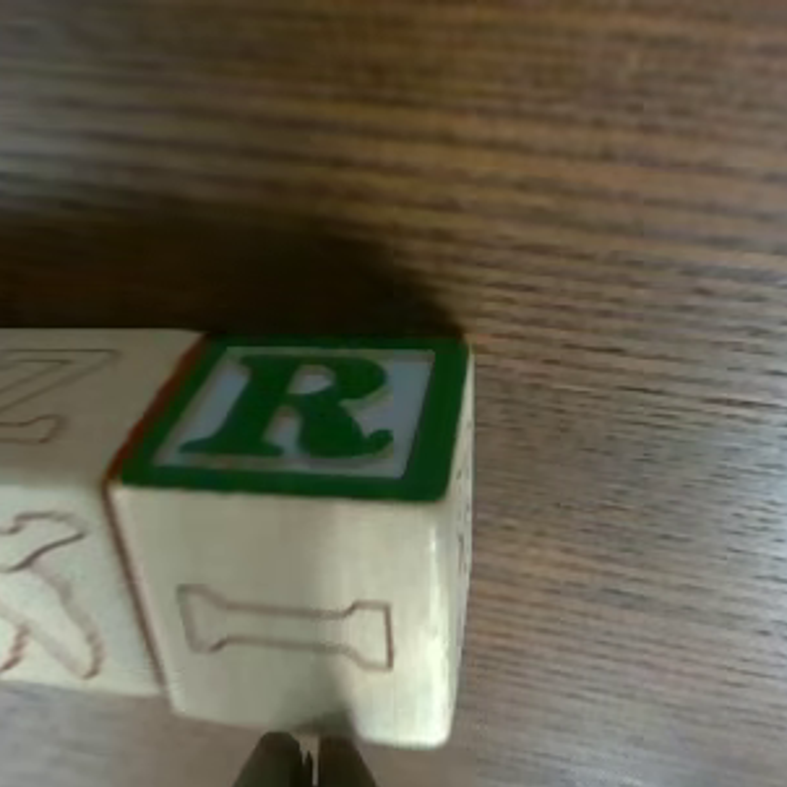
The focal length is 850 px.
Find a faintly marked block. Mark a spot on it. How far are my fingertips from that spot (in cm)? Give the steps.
Where the fingertips would meet: pixel (300, 776), depth: about 9.5 cm
Faintly marked block: pixel (290, 491), depth: about 7.1 cm
Forward = object depth - fingertip depth = 7.1 - 9.5 = -2.4 cm
Right of the fingertips: about -0.1 cm
Down from the fingertips: about -3.3 cm
Distance = sqrt(forward^2 + right^2 + down^2) = sqrt((-2.4)^2 + (-0.1)^2 + (-3.3)^2) = 4.1 cm
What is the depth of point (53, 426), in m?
0.08
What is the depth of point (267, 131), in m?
0.08
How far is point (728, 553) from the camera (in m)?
0.10
